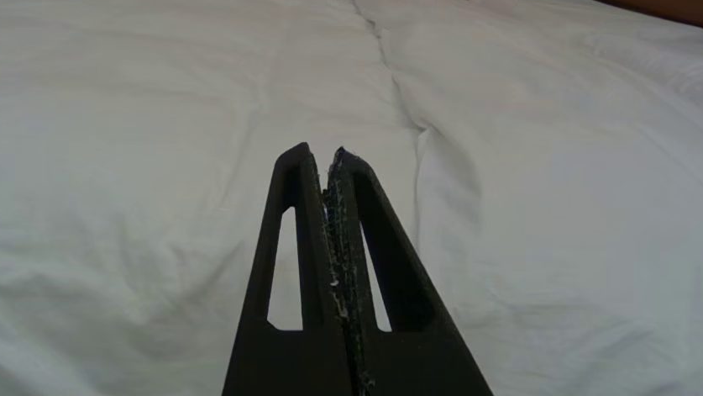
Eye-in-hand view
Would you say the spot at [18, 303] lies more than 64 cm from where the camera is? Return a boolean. false
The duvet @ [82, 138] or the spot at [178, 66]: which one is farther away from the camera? the spot at [178, 66]
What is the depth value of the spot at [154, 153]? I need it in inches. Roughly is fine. 19 in
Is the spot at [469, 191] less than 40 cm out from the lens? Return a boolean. false
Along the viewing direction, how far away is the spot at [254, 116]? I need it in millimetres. 593 mm
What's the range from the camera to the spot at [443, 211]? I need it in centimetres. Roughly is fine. 47 cm
